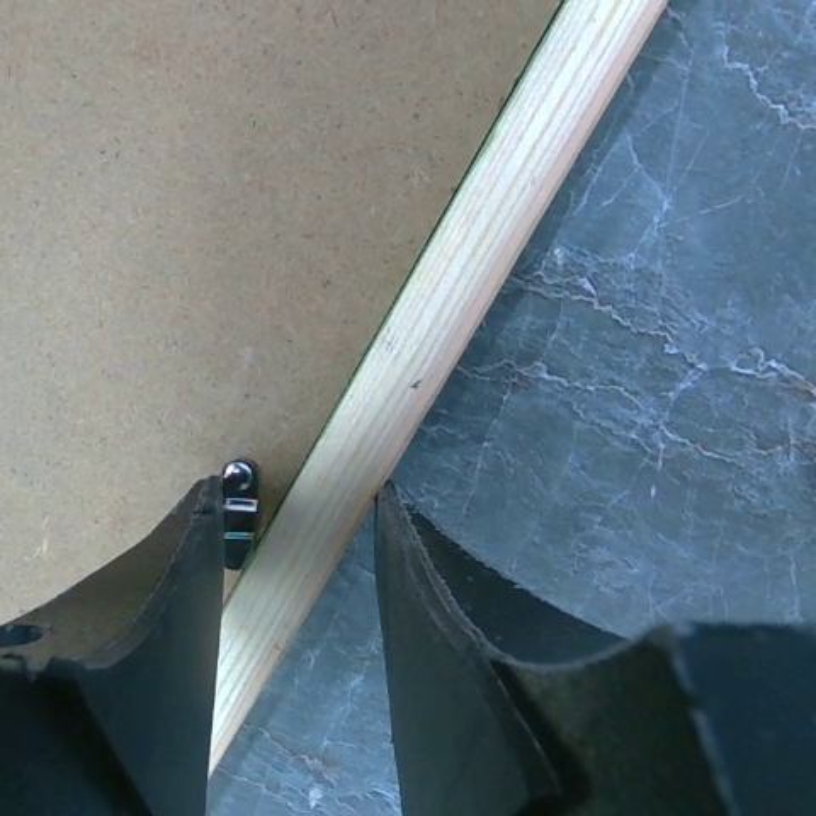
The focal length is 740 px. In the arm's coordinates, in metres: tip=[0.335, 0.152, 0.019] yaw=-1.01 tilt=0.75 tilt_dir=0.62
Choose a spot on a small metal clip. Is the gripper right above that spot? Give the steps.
Small metal clip: pixel (240, 471)
Where the gripper would land: (303, 495)
Gap right in the image ≈ -0.014 m
Gap up in the image ≈ 0.004 m
Image right, in the arm's axes = (cos(yaw), sin(yaw)) = (cos(-1.01), sin(-1.01)) = (0.532, -0.847)
Image up, in the arm's axes = (-sin(yaw), cos(yaw)) = (0.847, 0.532)
Move = gap right × image right + gap up × image up = -0.014 × (0.532, -0.847) + 0.004 × (0.847, 0.532) = (-0.004, 0.014) m
Target = tip + move = (0.335, 0.152) + (-0.004, 0.014) = (0.331, 0.166) m
Distance to move = √((-0.004)² + 0.014²) = 0.015 m
Lined up (within 0.02 m)? 0.015 < 0.02, so yes
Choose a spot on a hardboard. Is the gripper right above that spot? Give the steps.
Hardboard: pixel (9, 237)
Where the gripper would land: (303, 495)
Gap right in the image ≈ -0.060 m
Gap up in the image ≈ 0.052 m
Image right, in the arm's axes = (cos(yaw), sin(yaw)) = (cos(-1.01), sin(-1.01)) = (0.532, -0.847)
Image up, in the arm's axes = (-sin(yaw), cos(yaw)) = (0.847, 0.532)
Move = gap right × image right + gap up × image up = -0.060 × (0.532, -0.847) + 0.052 × (0.847, 0.532) = (0.012, 0.078) m
Target = tip + move = (0.335, 0.152) + (0.012, 0.078) = (0.347, 0.230) m
Distance to move = √(0.012² + 0.078²) = 0.079 m
Lined up (within 0.02 m)? 0.079 ≥ 0.02, so no
